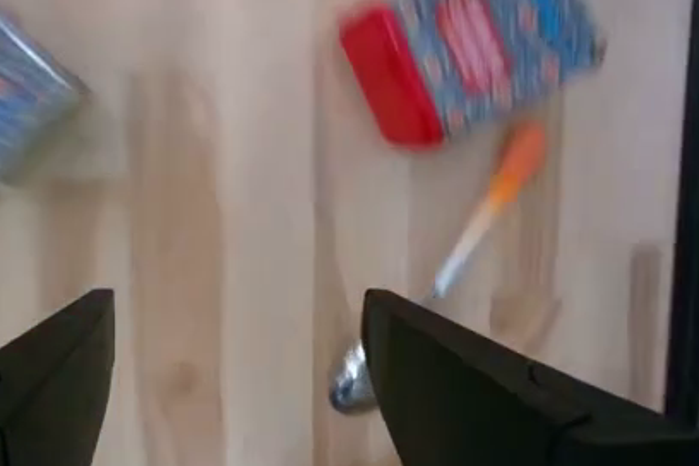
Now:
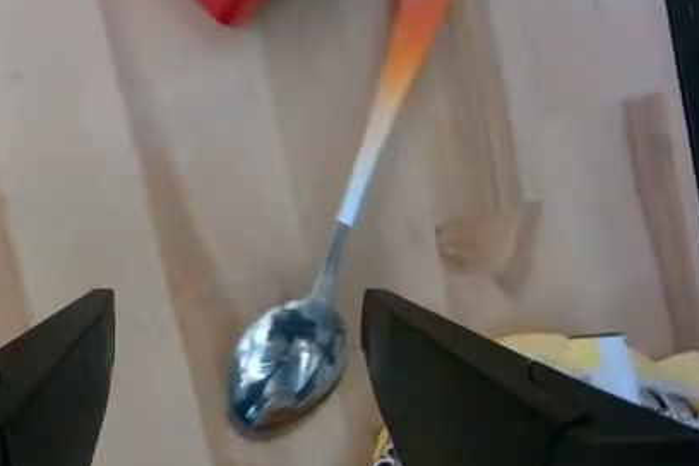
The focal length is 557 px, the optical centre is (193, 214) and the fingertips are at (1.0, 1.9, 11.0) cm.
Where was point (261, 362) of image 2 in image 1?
[358, 367]
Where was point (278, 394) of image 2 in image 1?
[367, 389]
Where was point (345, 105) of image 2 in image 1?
[453, 212]
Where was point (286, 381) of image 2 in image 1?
[368, 382]
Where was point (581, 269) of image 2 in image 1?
[579, 352]
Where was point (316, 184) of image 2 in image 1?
[422, 258]
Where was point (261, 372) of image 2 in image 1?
[356, 373]
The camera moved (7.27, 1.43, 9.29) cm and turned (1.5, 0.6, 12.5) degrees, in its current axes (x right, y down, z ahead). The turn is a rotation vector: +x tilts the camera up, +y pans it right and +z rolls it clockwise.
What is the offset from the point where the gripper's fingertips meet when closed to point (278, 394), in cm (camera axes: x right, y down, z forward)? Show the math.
Same point in image 1: (367, 389)
Lens distortion: small
Corrected for the turn = (367, 389) rotated by (-1.5, -0.6, -12.5) degrees = (397, 363)
Shift in x = 397 − 278 = 119 px
Pixels from centre = 397 − 193 = 204 px
Depth = (focal length × move right − pixels from centre × move ahead) ÷ shift = (557 × 7.27 − 204 × 9.29) ÷ 119 = (4049.39 − 1895.16) ÷ 119 = 2154.23 ÷ 119 = 18.1 cm
Right of the camera = (x − centre x) × depth ÷ focal length = (278 − 193) × 18.1 ÷ 557 = 2.8 cm
Down from the camera = (y − centre y) × depth ÷ focal length = (394 − 214) × 18.1 ÷ 557 = 5.8 cm
Offset = (right, down, depth) − fingertips = (2.8, 5.8, 18.1) − (1.0, 1.9, 11.0) = (1.8, 3.9, 7.1) cm
Between the fingers? no
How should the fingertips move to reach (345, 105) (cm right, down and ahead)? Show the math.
Same point in image 1: (453, 212)
Lens distortion: small
Corrected for the turn = (453, 212) rotated by (-1.5, -0.6, -12.5) degrees = (441, 171)
Shift in x = 441 − 345 = 96 px
Pixels from centre = 441 − 193 = 248 px
Depth = (focal length × move right − pixels from centre × move ahead) ÷ shift = (557 × 7.27 − 248 × 9.29) ÷ 96 = (4049.39 − 2303.92) ÷ 96 = 1745.47 ÷ 96 = 18.2 cm
Right of the camera = (x − centre x) × depth ÷ focal length = (345 − 193) × 18.2 ÷ 557 = 5.0 cm
Down from the camera = (y − centre y) × depth ÷ focal length = (105 − 214) × 18.2 ÷ 557 = -3.6 cm
Offset = (right, down, depth) − fingertips = (5.0, -3.6, 18.2) − (1.0, 1.9, 11.0) = (4.0, -5.5, 7.2) cm
Between the fingers? no
